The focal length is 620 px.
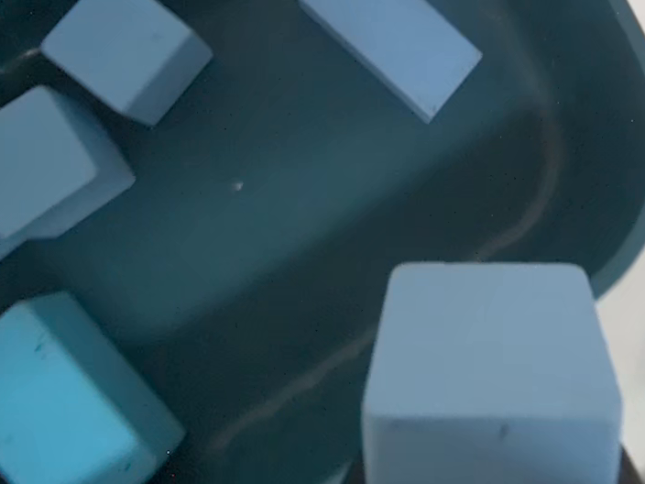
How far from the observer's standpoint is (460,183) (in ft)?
0.719

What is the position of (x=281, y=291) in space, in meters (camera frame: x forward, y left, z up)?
(0.225, 0.011, -0.014)

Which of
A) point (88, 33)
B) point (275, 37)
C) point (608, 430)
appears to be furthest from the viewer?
point (275, 37)

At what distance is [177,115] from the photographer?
225 millimetres

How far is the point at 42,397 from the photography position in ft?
0.664

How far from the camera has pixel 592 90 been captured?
0.613ft

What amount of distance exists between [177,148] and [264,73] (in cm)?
3.6

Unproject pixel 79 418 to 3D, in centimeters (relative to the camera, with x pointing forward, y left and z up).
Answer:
(20.2, 6.1, -4.2)

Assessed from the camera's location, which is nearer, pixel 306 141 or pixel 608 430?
pixel 608 430

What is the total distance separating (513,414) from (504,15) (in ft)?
0.581

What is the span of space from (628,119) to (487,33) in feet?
0.226

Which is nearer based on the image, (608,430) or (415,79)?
(608,430)

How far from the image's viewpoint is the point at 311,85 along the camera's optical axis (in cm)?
22.2

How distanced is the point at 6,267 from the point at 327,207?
0.098 m

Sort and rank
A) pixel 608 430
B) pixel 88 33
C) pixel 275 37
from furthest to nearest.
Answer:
1. pixel 275 37
2. pixel 88 33
3. pixel 608 430

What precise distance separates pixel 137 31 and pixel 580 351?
0.534 ft

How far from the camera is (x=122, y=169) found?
8.69 inches

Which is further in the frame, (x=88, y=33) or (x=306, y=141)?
(x=306, y=141)

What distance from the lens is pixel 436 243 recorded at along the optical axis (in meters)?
0.221

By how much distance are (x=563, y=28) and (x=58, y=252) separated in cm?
17.5

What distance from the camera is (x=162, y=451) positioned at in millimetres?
208

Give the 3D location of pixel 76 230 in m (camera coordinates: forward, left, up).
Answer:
(0.228, 0.074, 0.006)

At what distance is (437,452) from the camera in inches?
2.94
